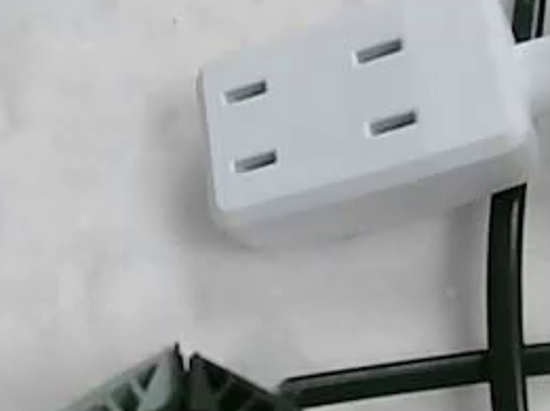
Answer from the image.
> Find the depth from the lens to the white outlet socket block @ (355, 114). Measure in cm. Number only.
13.6
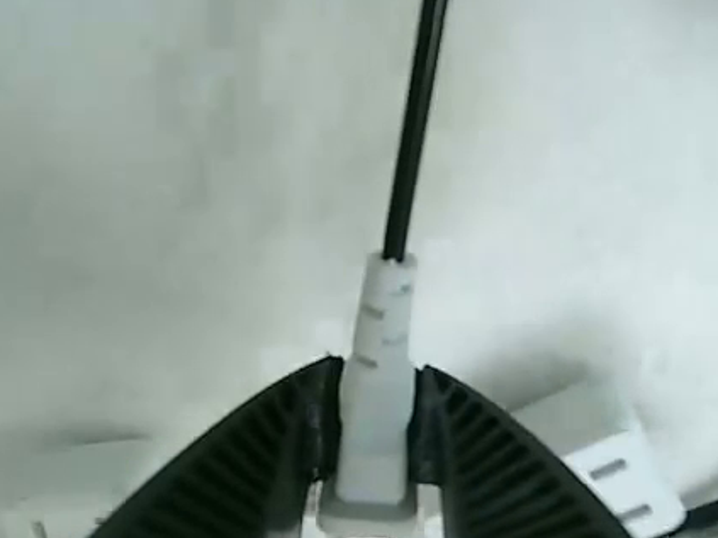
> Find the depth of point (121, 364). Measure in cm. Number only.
16.3
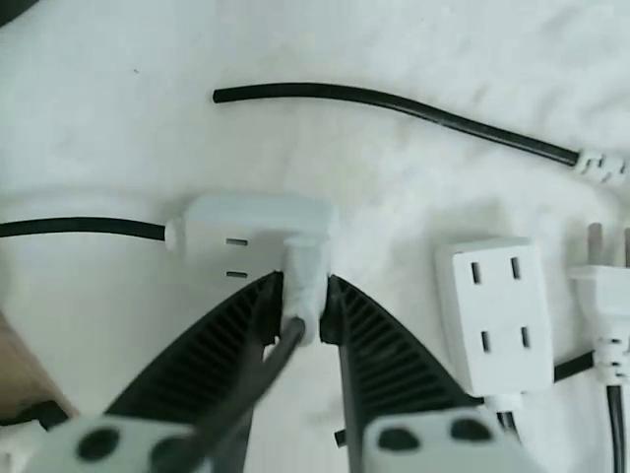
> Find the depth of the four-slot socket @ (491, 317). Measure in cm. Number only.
14.5
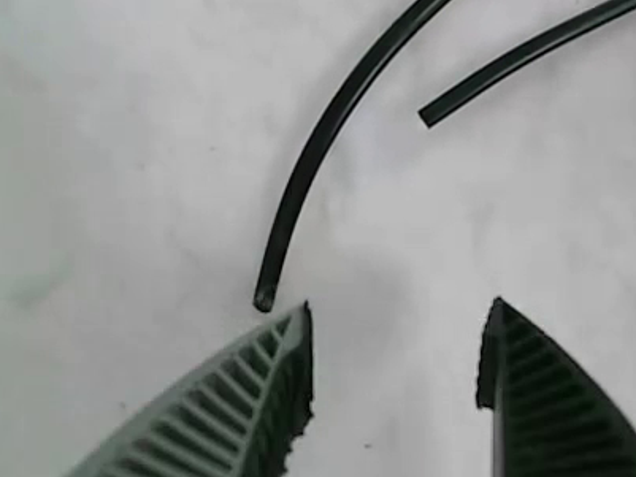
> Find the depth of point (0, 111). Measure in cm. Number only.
15.7
